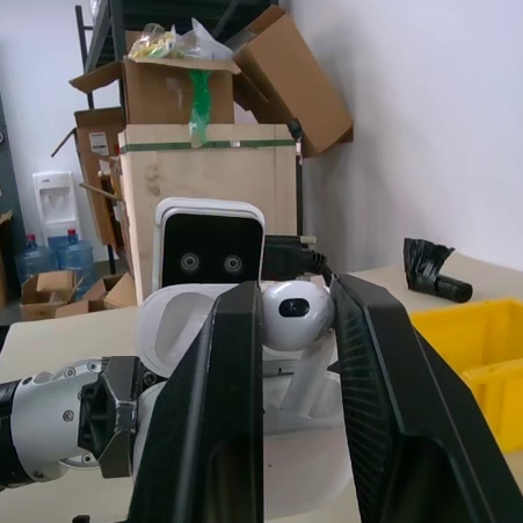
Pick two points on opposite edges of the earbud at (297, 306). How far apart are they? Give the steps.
True span: about 1.5 cm
Edge pixels: (297, 281), (299, 349)
Apparent span = sqrt((299 - 297)^2 + (349 - 281)^2) = 68 px
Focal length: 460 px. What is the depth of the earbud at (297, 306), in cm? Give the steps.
Depth = focal length * true span / apparent span = 460 * 1.5 / 68 = 10.1 cm
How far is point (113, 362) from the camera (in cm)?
18.5
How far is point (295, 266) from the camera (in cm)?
21.5
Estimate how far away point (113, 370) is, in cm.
18.0
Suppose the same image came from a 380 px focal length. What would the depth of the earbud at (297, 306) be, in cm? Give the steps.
Depth = focal length * true span / apparent span = 380 * 1.5 / 68 = 8.4 cm
